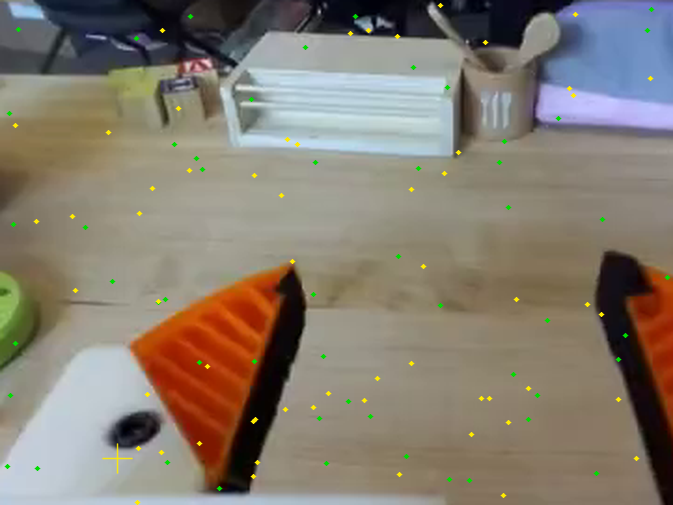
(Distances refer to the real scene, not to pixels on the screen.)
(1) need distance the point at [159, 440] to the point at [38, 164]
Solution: 52.3 centimetres
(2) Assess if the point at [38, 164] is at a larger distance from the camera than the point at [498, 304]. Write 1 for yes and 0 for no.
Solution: 1
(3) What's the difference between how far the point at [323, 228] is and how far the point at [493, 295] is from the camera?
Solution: 7.1 centimetres
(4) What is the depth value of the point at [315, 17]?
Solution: 266.1 centimetres
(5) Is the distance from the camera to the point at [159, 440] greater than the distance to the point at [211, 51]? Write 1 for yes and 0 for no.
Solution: 0
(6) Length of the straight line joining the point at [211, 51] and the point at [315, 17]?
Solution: 45.0 centimetres
